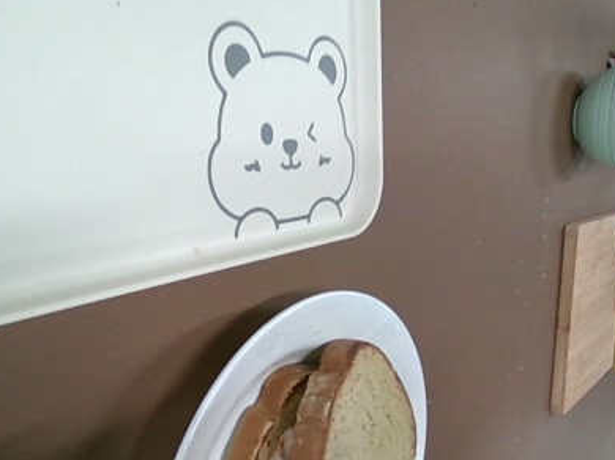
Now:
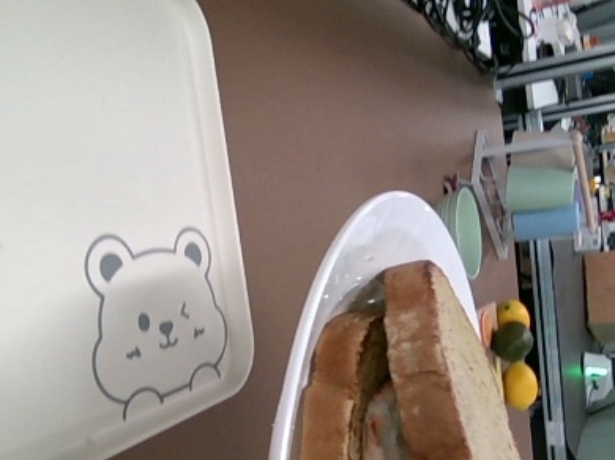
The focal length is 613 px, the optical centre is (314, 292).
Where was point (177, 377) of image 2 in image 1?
[296, 204]
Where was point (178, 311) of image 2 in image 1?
[305, 131]
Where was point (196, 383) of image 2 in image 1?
[315, 216]
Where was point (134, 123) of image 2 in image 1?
out of view
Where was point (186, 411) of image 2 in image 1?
[302, 244]
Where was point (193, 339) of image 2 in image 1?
[317, 166]
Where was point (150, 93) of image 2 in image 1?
out of view
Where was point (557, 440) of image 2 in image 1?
out of view
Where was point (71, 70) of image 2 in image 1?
out of view
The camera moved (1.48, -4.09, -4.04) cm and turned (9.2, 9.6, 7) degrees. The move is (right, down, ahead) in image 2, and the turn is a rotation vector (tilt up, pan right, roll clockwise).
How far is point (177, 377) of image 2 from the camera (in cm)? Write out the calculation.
Same point in image 1: (296, 204)
Lens distortion: small
Corrected for the turn = (296, 204) rotated by (-9.2, -9.6, -7) degrees = (188, 311)
Parallax in y = 311 - 377 = -66 px
Pixels from centre = 311 - 292 = 19 px
Depth = (focal length × move down - pixels from centre × move ahead) / parallax = (613 × (-4.09) - 19 × (-4.04)) / (-66) = (-2507.17 - (-76.76)) / (-66) = -2430.41 / (-66) = 36.8 cm
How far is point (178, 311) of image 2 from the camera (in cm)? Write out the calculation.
Same point in image 1: (305, 131)
Lens distortion: small
Corrected for the turn = (305, 131) rotated by (-9.2, -9.6, -7) degrees = (189, 239)
Parallax in y = 239 - 311 = -72 px
Pixels from centre = 239 - 292 = -53 px
Depth = (focal length × move down - pixels from centre × move ahead) / parallax = (613 × (-4.09) - (-53) × (-4.04)) / (-72) = (-2507.17 - 214.12) / (-72) = -2721.29 / (-72) = 37.8 cm
